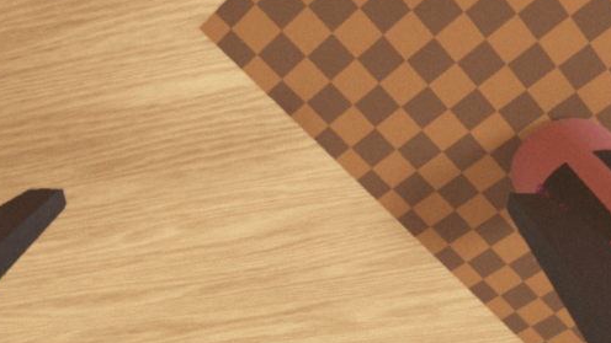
Input: how much distance between gripper fingers and pixel (356, 157)
Answer in cm. A rough figure will do.
Output: 14
Input: Please report the distance between the fingertips and pixel (68, 342). Answer in cm. A rough figure will do.
Output: 29
